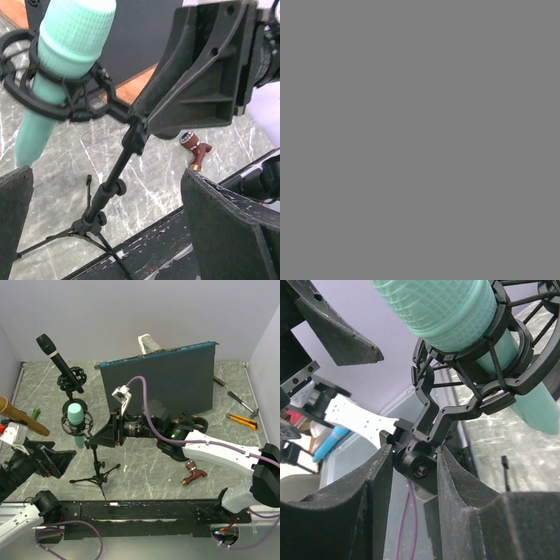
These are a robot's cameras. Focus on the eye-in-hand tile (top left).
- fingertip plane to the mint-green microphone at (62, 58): 6.3cm
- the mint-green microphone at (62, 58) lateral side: Left
